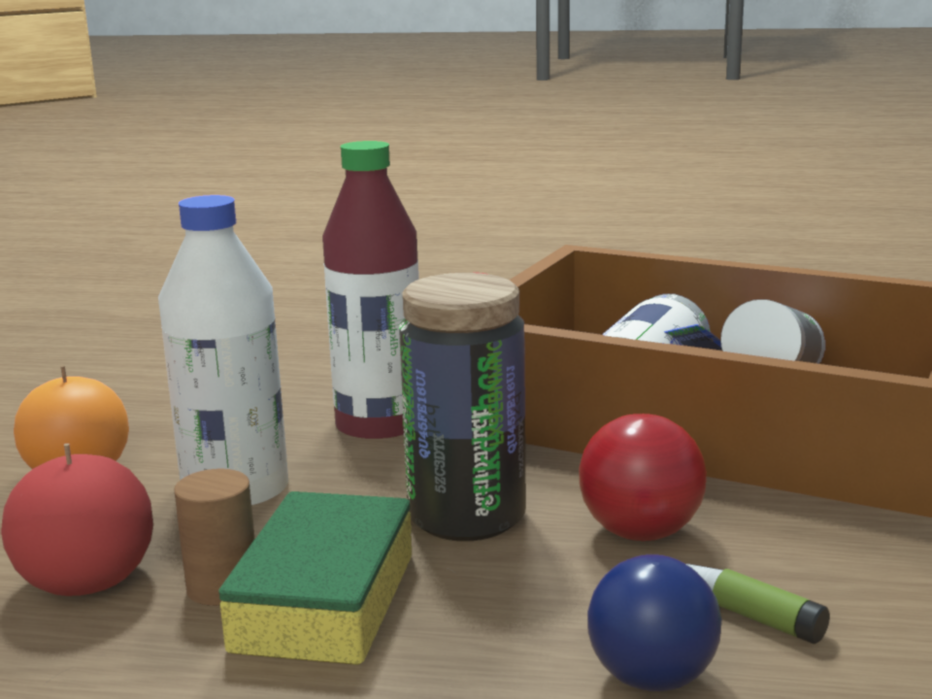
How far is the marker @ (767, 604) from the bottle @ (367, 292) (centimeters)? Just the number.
31.3

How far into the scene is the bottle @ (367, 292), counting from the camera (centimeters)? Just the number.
73.4

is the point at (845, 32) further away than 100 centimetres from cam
yep

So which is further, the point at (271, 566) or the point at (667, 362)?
point at (667, 362)

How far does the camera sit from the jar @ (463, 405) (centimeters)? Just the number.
60.5

